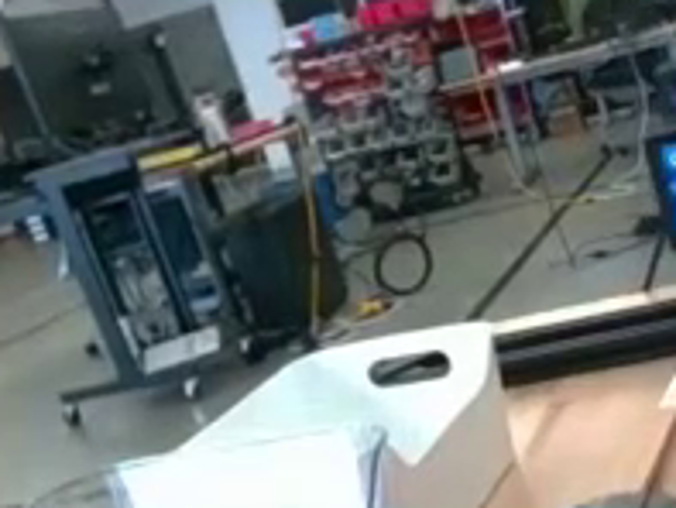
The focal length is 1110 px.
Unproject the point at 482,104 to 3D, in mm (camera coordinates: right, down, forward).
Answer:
(597, -607, 4598)

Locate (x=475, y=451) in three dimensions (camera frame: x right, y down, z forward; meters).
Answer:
(0.065, 0.094, 0.527)

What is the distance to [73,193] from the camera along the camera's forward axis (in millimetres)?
3596

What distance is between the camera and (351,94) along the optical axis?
15.022 ft

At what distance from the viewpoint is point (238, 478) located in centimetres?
49.5

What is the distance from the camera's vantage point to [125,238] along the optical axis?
366.7 centimetres

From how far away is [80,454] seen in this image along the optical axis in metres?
3.056

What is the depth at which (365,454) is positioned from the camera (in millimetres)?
468

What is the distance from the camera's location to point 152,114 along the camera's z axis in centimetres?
450.0

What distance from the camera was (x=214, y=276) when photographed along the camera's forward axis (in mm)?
3565

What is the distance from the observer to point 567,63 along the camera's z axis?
14.272ft
